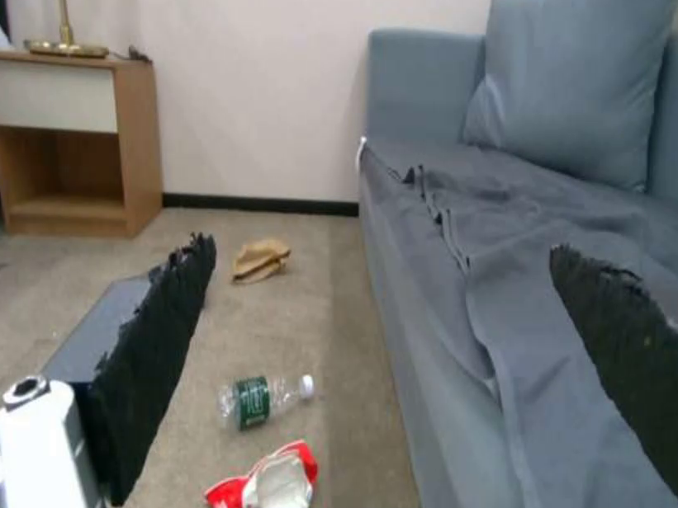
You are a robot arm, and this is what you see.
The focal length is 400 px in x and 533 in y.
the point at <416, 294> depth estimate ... 51.6 centimetres.
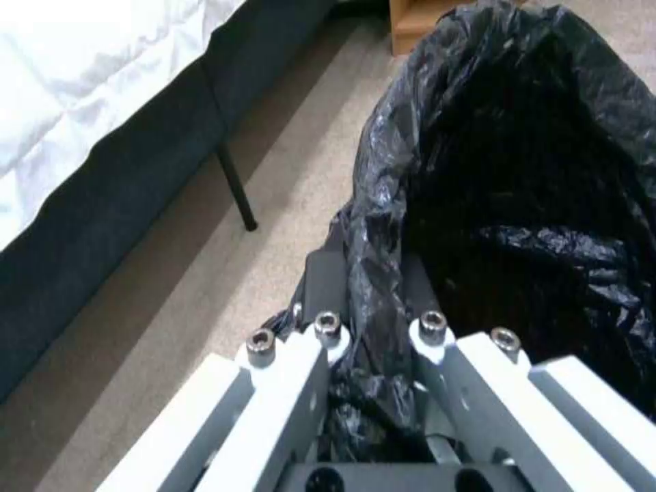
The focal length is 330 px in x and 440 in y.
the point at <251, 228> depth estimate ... 78.3 centimetres.
